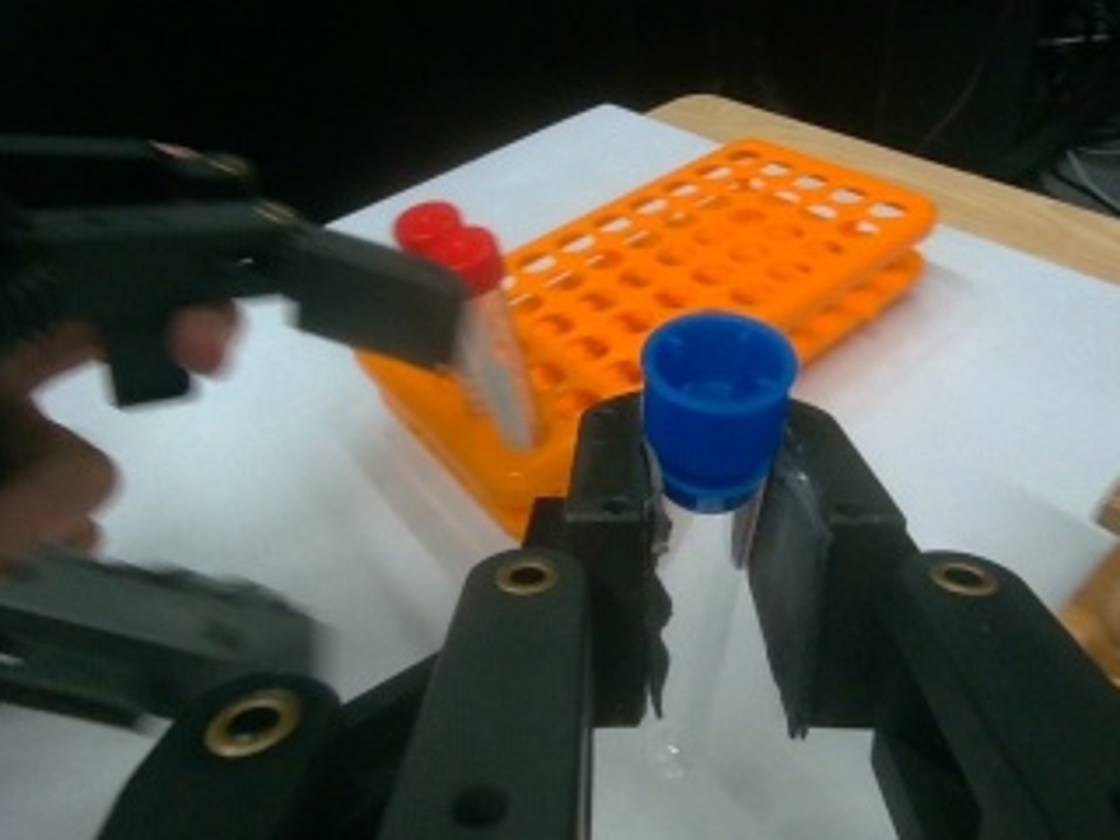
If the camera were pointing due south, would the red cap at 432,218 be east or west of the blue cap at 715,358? east
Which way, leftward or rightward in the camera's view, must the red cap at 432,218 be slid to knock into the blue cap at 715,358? rightward
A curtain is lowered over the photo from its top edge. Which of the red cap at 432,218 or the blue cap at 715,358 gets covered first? the red cap
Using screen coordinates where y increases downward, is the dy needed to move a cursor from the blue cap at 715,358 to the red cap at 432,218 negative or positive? negative
